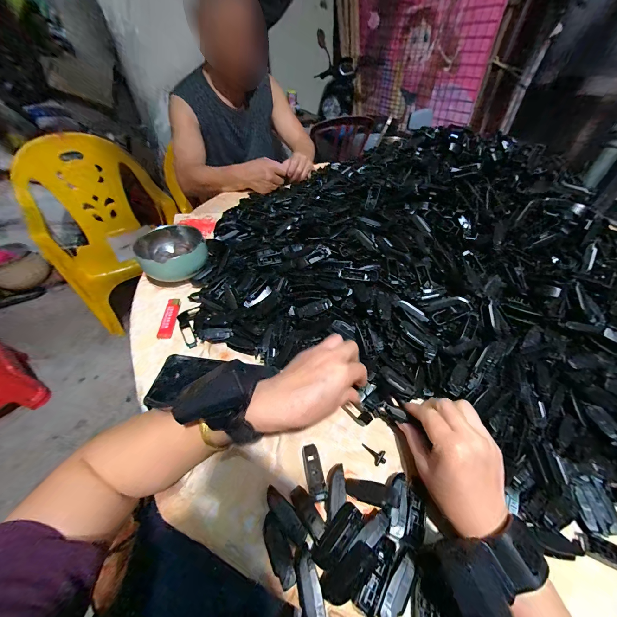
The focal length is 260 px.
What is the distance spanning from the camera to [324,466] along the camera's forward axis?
0.943 ft

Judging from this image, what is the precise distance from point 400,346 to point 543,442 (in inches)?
7.10

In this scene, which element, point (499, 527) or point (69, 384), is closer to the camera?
point (499, 527)

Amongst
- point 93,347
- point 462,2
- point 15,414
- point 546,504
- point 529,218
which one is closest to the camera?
point 546,504

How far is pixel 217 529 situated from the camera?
10.23 inches

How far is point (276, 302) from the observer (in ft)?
1.322

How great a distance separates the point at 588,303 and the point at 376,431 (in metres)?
0.322

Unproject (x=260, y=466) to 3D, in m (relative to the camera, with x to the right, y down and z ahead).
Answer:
(-0.054, 0.177, 0.293)

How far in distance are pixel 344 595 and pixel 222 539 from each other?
12.2 cm

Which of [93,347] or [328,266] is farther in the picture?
[93,347]

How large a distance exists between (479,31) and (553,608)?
269.9cm

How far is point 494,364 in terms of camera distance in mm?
327

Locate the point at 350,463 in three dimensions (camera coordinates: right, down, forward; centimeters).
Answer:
(4.8, 17.6, 29.6)

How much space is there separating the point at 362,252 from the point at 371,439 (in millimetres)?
255

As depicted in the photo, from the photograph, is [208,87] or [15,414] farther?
[15,414]

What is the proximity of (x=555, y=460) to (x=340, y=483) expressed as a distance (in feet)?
0.770

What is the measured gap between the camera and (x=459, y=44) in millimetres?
1841

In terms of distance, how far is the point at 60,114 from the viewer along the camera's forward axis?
1546 mm

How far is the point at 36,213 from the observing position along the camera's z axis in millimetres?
1103

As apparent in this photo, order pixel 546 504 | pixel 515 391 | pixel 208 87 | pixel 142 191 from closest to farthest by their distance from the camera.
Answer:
pixel 546 504 < pixel 515 391 < pixel 208 87 < pixel 142 191

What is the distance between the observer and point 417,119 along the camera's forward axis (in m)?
1.817

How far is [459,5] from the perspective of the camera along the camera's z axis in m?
1.759

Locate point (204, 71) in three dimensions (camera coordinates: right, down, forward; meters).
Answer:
(-0.331, -0.758, 0.832)
